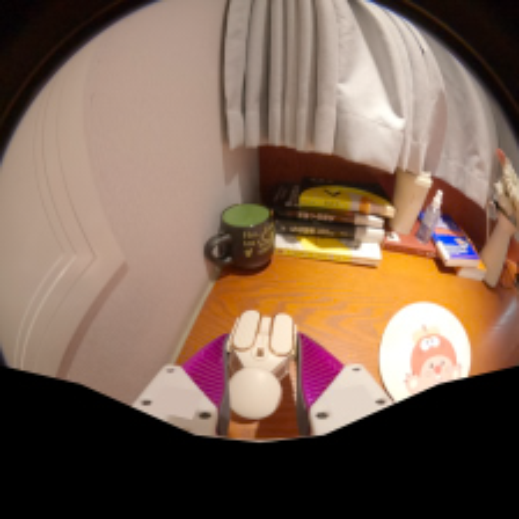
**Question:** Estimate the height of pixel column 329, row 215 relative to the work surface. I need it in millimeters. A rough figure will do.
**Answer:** ~68 mm.

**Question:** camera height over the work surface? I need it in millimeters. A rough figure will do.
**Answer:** ~252 mm.

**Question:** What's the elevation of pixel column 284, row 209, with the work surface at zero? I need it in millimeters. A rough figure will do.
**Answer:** ~68 mm.

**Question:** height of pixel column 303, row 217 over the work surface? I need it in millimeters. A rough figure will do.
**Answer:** ~57 mm.

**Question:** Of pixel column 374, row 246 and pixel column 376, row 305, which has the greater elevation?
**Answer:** Pixel column 374, row 246.

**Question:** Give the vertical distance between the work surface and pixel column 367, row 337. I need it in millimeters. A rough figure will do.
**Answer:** ~0 mm.

